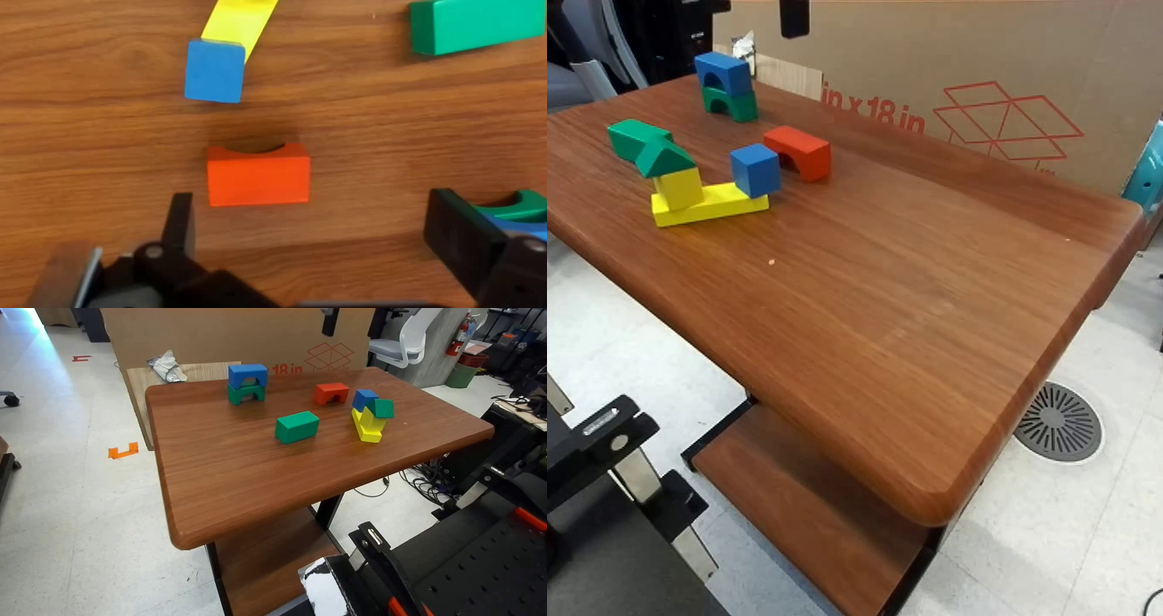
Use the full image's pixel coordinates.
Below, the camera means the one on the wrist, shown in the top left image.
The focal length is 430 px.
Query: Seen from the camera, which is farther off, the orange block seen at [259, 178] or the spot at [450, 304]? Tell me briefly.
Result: The spot at [450, 304] is the more distant one.
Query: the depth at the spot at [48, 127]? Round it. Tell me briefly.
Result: The camera is 26 centimetres from the spot at [48, 127].
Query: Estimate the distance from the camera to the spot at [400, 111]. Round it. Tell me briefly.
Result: About 28 centimetres.
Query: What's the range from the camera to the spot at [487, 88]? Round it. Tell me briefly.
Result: Estimated at 28 centimetres.
